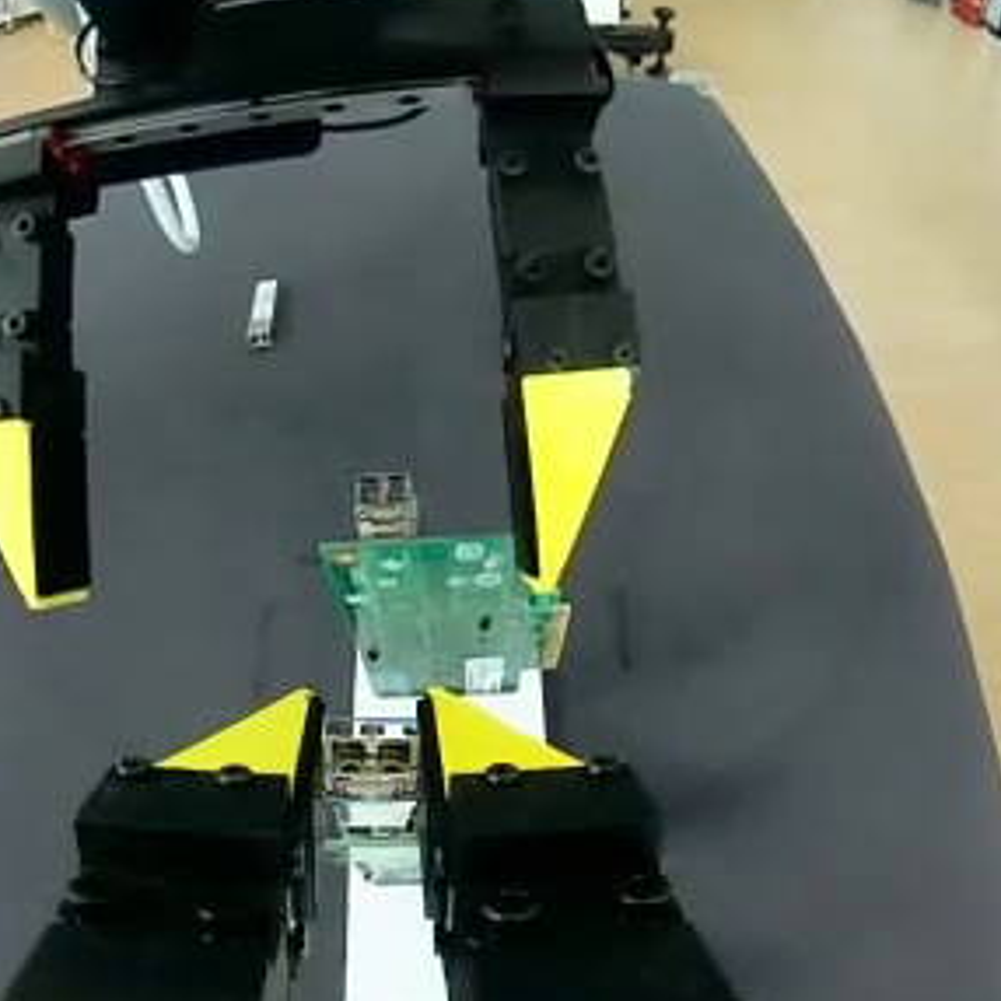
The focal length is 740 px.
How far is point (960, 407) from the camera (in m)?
1.19
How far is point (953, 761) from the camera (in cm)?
23.8
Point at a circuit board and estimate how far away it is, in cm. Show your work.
Position in the image: (449, 614)
Edge pixels: (346, 618), (563, 610)
Size in the image = √((563 - 346)² + (618 - 610)²) = 217 px
True size ≈ 6.5 cm
Depth = focal length × true size / size in the image = 740 × 6.5 / 217 = 22.2 cm
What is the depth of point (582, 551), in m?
0.34
